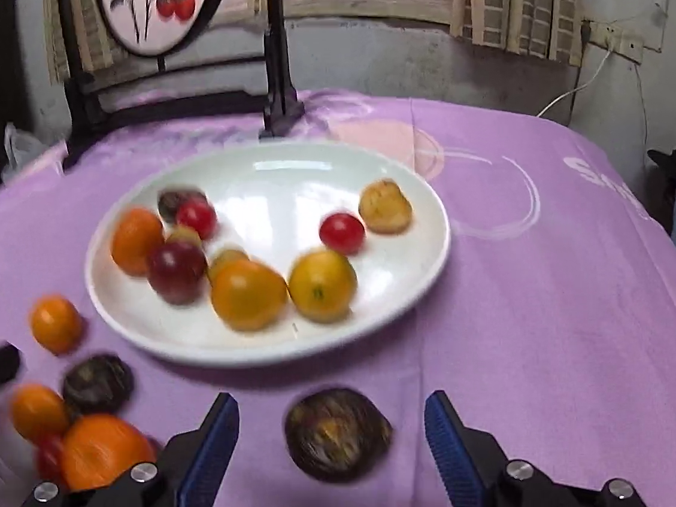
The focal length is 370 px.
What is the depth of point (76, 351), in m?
0.199
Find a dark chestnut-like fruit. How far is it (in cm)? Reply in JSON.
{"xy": [337, 434], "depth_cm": 14.5}
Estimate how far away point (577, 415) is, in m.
0.157
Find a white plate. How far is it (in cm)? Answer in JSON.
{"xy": [270, 194], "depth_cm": 30.9}
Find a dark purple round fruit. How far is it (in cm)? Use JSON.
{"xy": [177, 267], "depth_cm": 19.9}
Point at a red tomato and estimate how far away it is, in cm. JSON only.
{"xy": [343, 234], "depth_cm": 24.1}
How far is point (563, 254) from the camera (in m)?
0.240
